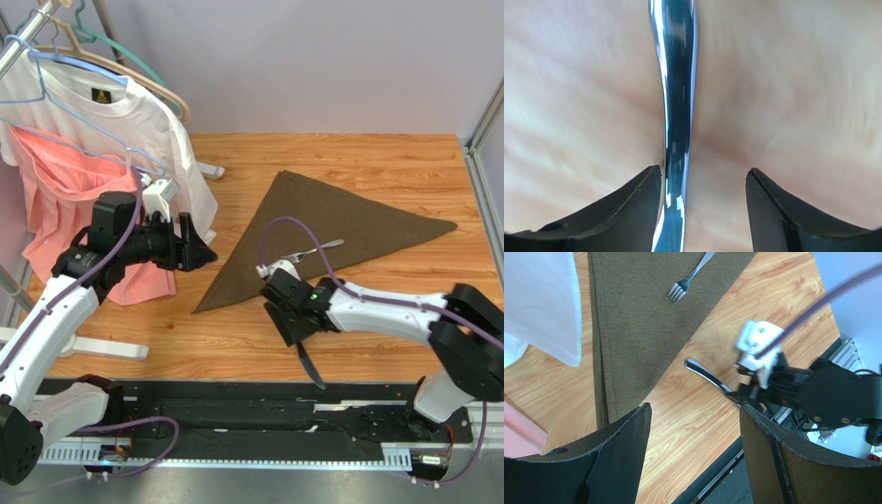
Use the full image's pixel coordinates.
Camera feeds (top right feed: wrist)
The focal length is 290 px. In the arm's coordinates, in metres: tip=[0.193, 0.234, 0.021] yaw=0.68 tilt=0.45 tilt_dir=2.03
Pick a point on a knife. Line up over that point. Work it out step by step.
Knife: pixel (675, 81)
Spot straight below the gripper: (700, 163)
Gap right in the image ~ -0.011 m
Gap up in the image ~ 0.046 m
Image right, in the arm's axes = (cos(yaw), sin(yaw)) = (cos(0.68), sin(0.68)) = (0.778, 0.629)
Image up, in the arm's axes = (-sin(yaw), cos(yaw)) = (-0.629, 0.778)
Move = gap right * image right + gap up * image up = -0.011 * (0.778, 0.629) + 0.046 * (-0.629, 0.778) = (-0.037, 0.029) m
Goal = tip + move = (0.193, 0.234) + (-0.037, 0.029) = (0.156, 0.263) m
Distance to move = sqrt((-0.037)**2 + 0.029**2) = 0.047 m
Already lined up (within 0.02 m)? 0.047 >= 0.02, so no
